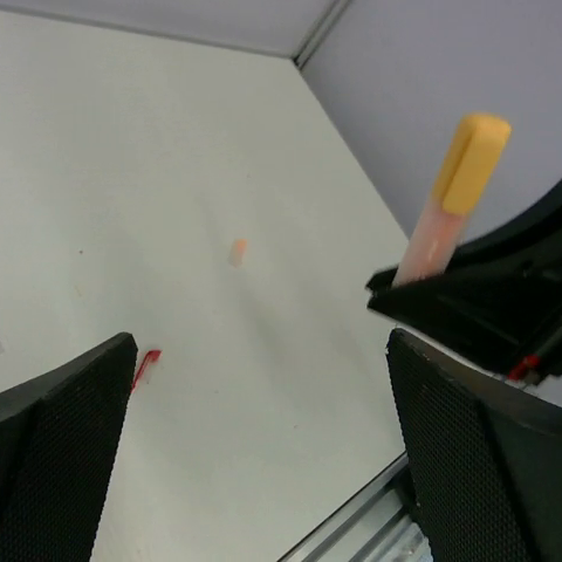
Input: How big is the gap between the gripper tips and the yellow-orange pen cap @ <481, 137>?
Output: 0.137 metres, roughly.
